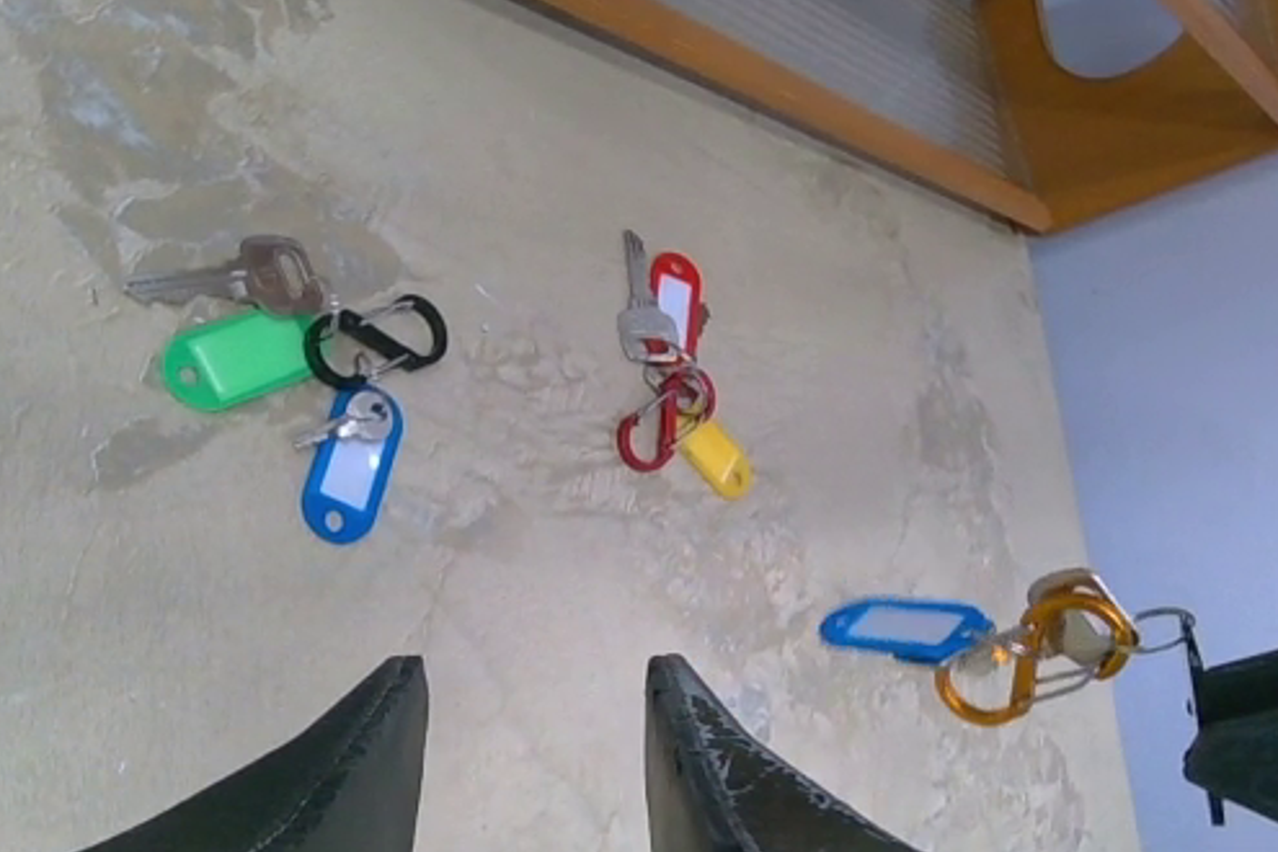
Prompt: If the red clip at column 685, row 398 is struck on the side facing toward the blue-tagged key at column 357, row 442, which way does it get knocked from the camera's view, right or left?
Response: Right.

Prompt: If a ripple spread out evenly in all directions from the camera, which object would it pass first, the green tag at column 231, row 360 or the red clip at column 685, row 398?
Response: The green tag.

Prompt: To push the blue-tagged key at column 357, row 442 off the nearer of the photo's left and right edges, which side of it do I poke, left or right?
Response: Right.

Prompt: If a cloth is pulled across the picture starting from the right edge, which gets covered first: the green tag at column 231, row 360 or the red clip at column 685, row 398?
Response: The red clip.

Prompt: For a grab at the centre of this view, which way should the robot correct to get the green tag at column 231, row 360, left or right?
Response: Left.

